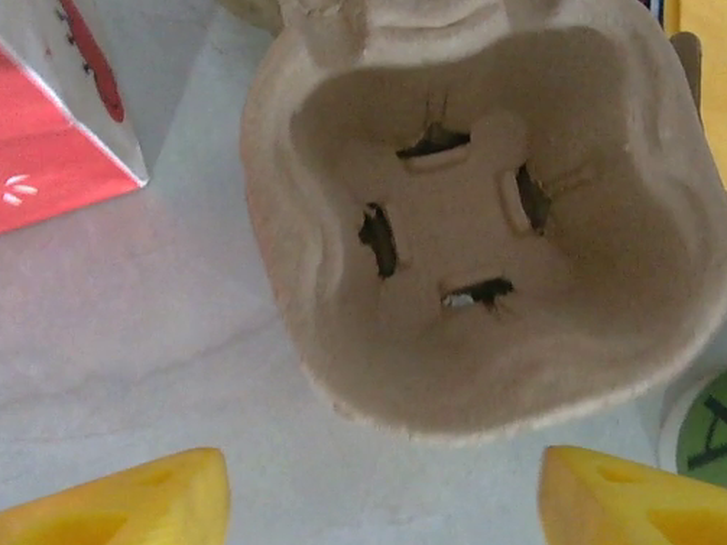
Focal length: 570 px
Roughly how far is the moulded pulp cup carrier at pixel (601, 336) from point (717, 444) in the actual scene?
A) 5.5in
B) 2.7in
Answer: B) 2.7in
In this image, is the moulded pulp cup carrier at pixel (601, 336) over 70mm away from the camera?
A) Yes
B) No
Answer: A) Yes
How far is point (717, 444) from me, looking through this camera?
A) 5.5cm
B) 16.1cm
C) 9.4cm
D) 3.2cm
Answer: B) 16.1cm
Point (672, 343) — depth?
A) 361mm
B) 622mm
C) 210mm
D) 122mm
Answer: D) 122mm
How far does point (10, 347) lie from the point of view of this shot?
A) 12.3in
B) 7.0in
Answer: B) 7.0in
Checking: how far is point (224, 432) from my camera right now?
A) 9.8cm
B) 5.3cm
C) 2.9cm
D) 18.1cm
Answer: D) 18.1cm
